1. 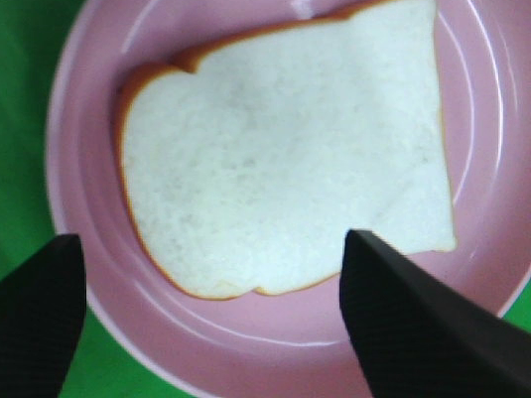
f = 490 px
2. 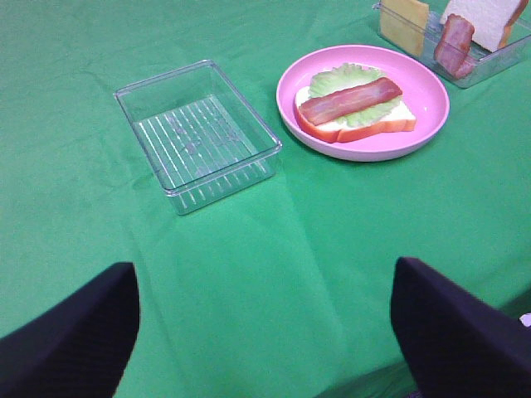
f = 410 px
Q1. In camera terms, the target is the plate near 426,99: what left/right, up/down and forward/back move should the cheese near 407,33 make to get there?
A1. right by 0.0 cm; down by 11.1 cm; back by 7.3 cm

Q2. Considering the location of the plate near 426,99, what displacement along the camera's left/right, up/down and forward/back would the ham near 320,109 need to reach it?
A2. right by 14.1 cm; up by 1.7 cm; forward by 3.1 cm

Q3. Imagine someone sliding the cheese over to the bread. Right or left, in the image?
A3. right

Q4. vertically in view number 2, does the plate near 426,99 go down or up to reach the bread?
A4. up

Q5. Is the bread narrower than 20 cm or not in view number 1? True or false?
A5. true

